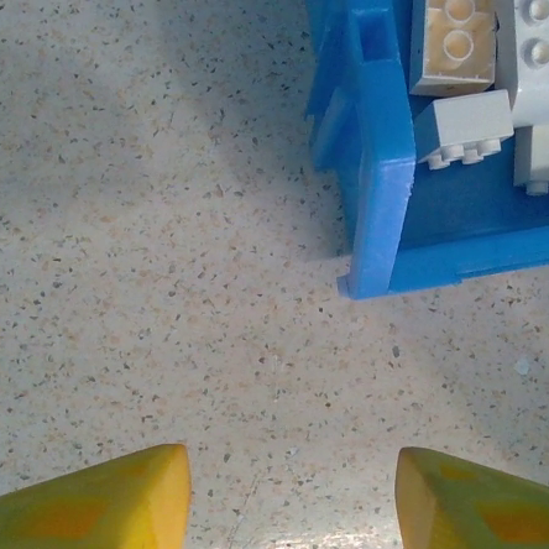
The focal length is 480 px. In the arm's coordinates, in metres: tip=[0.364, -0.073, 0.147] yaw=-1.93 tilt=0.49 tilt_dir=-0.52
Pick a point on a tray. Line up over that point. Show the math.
Tray: at (378, 186)
Going straight down, the gripper lands at: (269, 371)
Error right in the image: about 0.025 m
Error up in the image: about 0.063 m
Image right, in the arm's axes = (cos(yaw), sin(yaw)) = (cos(-1.93), sin(-1.93)) = (-0.352, -0.936)
Image up, in the arm's axes = (-sin(yaw), cos(yaw)) = (0.936, -0.352)
Move = error right * image right + error up * image up = 0.025 * (-0.352, -0.936) + 0.063 * (0.936, -0.352) = (0.050, -0.046) m
Goal = tip + move = (0.364, -0.073) + (0.050, -0.046) = (0.414, -0.119) m
Distance to move = sqrt(0.050^2 + (-0.046)^2) = 0.068 m
Already lined up (within 0.02 m)? 0.068 >= 0.02, so no
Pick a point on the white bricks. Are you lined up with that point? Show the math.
White bricks: at (508, 74)
Going straight down, the gripper lands at: (269, 371)
Error right in the image: about 0.097 m
Error up in the image: about 0.127 m
Image right, in the arm's axes = (cos(yaw), sin(yaw)) = (cos(-1.93), sin(-1.93)) = (-0.352, -0.936)
Image up, in the arm's axes = (-sin(yaw), cos(yaw)) = (0.936, -0.352)
Move = error right * image right + error up * image up = 0.097 * (-0.352, -0.936) + 0.127 * (0.936, -0.352) = (0.085, -0.135) m
Goal = tip + move = (0.364, -0.073) + (0.085, -0.135) = (0.449, -0.208) m
Distance to move = sqrt(0.085^2 + (-0.135)^2) = 0.160 m
Lined up (within 0.02 m)? 0.160 >= 0.02, so no
